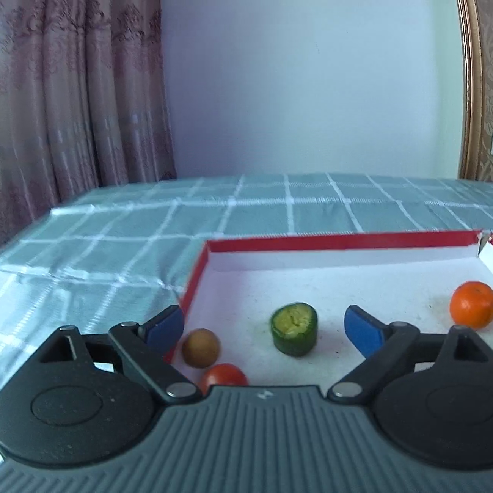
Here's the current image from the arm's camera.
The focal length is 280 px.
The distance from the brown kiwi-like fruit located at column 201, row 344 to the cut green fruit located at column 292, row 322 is 6.0 centimetres.
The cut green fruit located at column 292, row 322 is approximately 3.0 centimetres in width.
